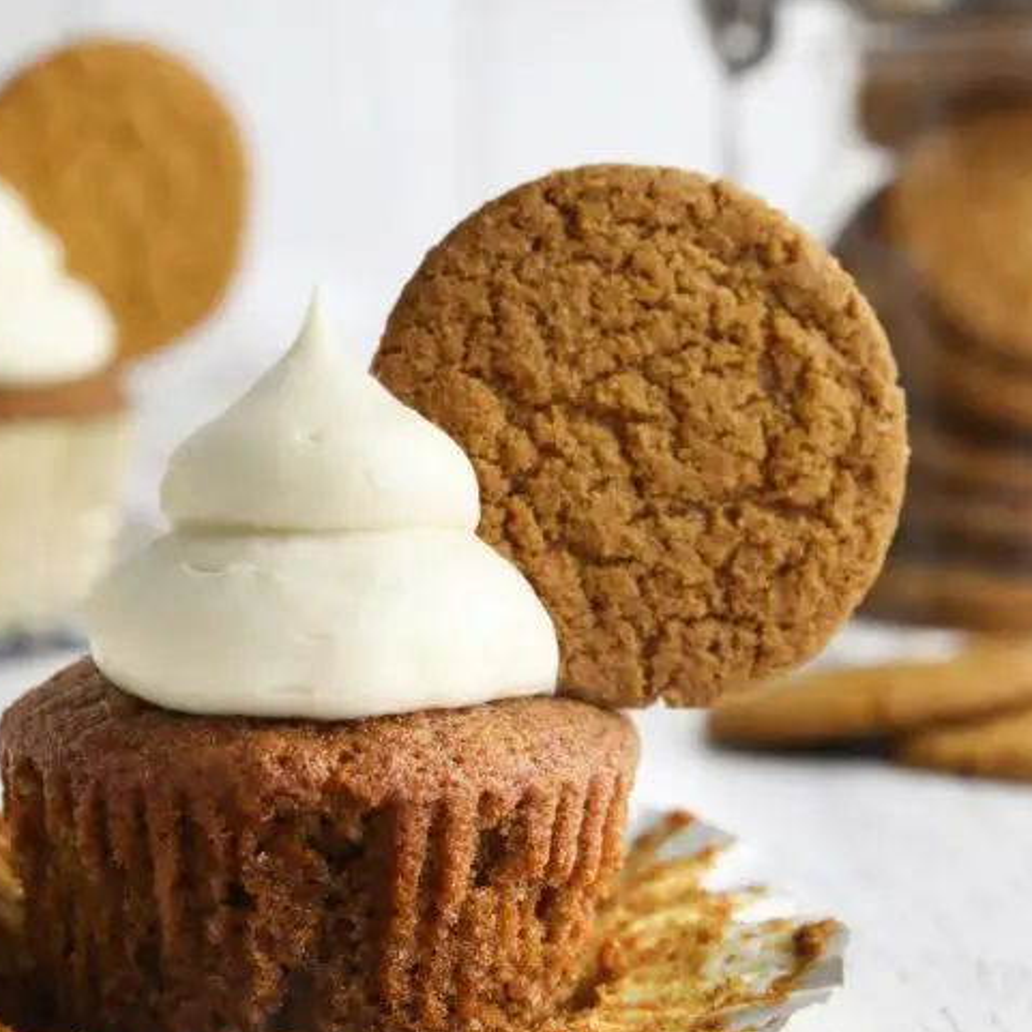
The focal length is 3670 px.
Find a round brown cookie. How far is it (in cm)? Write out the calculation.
Pixel: (659, 421)
Edge pixels: (513, 194), (809, 653)
Span in the image = √((809 - 513)² + (653 - 194)²) = 546 px
Real span ≈ 5.5 cm
Distance from the camera = focal length · real span / span in the image = 3670 · 5.5 / 546 = 37.0 cm
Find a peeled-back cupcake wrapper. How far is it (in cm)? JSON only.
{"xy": [631, 1009], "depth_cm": 35.9}
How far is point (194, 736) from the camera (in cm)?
34.7
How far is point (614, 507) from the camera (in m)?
0.37
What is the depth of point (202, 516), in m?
0.36
